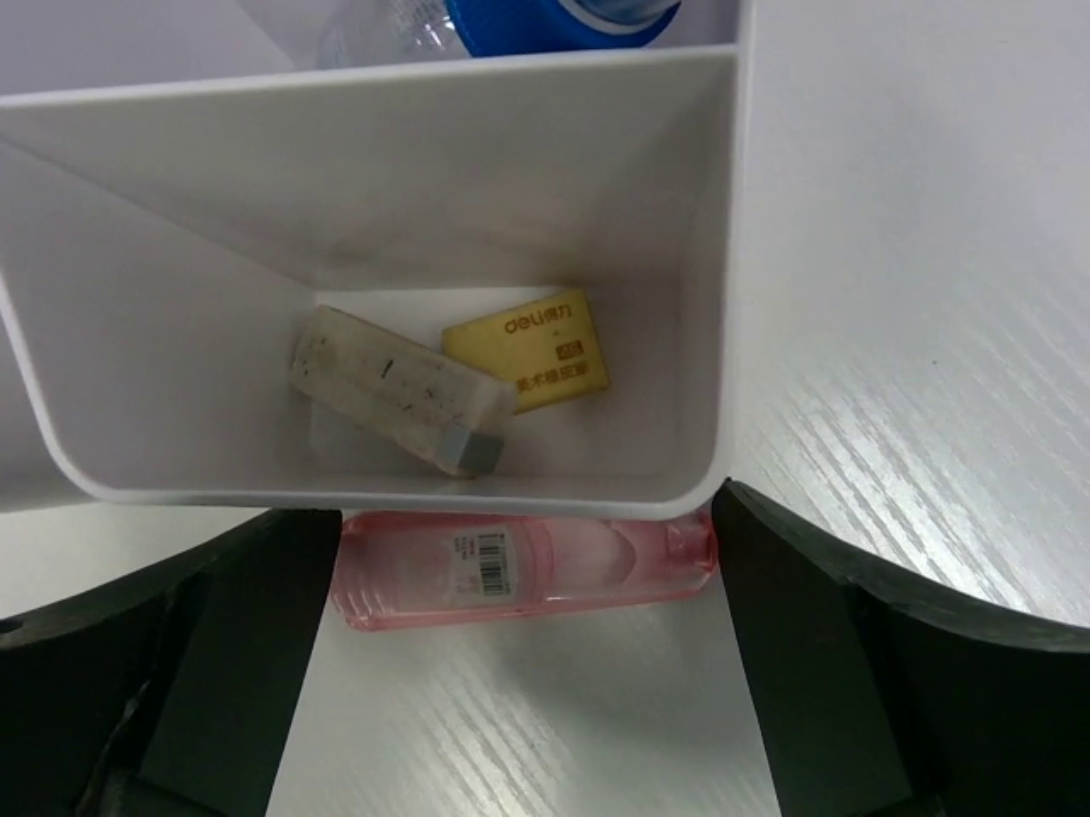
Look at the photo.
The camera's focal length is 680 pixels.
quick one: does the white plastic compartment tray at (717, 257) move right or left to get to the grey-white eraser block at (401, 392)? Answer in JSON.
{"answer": "left"}
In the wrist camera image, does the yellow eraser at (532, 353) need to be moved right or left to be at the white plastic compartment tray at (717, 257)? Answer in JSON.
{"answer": "right"}
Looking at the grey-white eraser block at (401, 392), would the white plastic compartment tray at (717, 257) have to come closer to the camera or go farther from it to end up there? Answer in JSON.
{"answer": "farther"}
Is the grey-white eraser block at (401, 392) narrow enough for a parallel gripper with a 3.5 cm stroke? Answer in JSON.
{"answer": true}
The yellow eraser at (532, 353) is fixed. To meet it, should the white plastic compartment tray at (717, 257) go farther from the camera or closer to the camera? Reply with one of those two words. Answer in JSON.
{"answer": "farther"}
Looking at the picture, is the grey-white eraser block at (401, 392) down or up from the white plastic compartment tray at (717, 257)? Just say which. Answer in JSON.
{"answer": "down"}
